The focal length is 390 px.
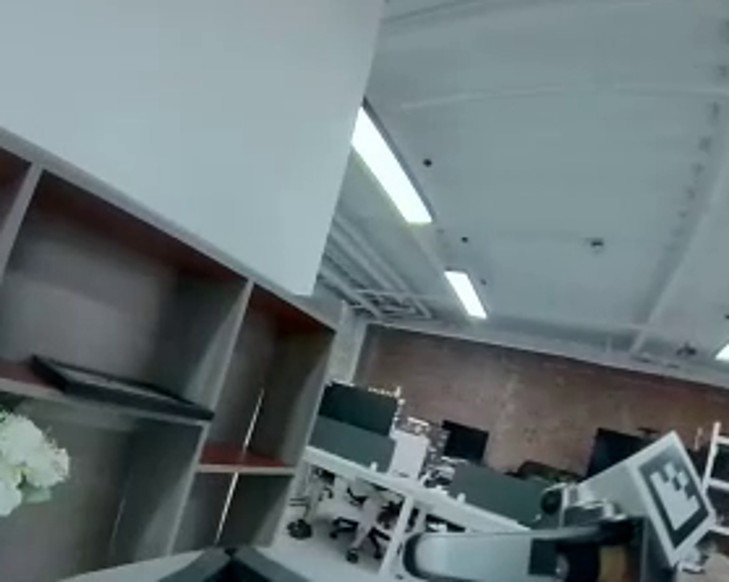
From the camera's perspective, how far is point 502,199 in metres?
3.127

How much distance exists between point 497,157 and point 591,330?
10.429 feet

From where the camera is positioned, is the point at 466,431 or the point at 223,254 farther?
the point at 466,431

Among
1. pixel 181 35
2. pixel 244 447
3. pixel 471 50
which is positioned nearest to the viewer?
pixel 181 35

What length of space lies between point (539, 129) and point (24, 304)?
265.5 centimetres

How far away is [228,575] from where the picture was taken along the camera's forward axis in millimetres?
81

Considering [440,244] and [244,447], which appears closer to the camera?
[244,447]

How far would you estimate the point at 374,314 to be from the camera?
5.672 meters

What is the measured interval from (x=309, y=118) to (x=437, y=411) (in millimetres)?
5016

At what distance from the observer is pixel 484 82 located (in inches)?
83.37

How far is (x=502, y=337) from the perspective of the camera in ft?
17.352

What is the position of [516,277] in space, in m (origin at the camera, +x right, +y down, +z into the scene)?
(1.594, -0.157, 4.306)

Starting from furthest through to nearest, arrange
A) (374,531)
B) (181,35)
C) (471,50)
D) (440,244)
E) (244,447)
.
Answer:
(440,244) → (374,531) → (471,50) → (244,447) → (181,35)

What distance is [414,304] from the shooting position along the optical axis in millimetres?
5347

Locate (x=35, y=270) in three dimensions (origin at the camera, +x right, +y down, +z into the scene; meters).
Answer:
(-0.394, -0.041, 0.375)

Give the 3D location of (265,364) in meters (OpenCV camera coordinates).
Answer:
(-0.195, 0.146, 0.764)

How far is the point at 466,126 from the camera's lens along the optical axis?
2.491 meters

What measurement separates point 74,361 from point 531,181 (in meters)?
2.998

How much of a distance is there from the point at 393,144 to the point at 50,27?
6.275 feet

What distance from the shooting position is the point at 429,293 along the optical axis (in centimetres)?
524.8

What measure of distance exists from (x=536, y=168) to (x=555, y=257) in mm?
1263

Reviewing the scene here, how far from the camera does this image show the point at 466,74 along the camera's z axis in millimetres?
2092

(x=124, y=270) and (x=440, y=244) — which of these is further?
(x=440, y=244)
